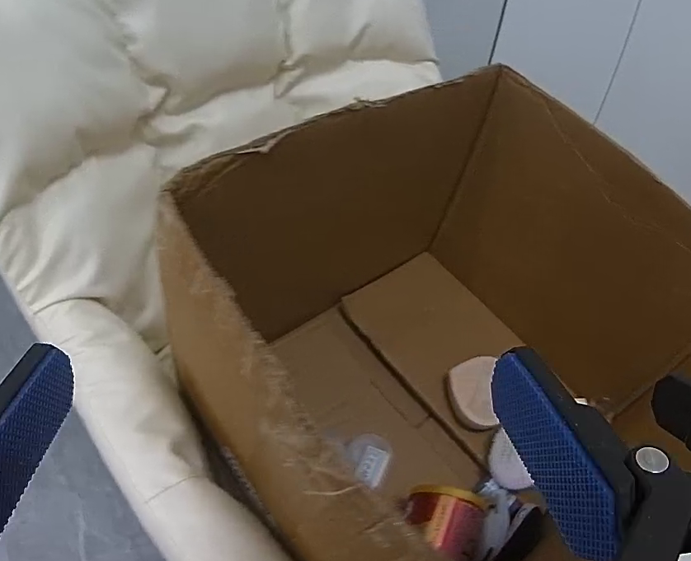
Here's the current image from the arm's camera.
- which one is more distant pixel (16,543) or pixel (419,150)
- pixel (16,543)
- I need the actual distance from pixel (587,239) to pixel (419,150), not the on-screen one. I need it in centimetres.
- 16 cm
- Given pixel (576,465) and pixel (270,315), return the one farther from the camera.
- pixel (270,315)
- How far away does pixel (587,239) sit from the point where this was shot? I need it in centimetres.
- 37 cm
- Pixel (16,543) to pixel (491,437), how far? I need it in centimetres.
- 72 cm
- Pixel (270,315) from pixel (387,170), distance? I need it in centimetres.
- 14 cm
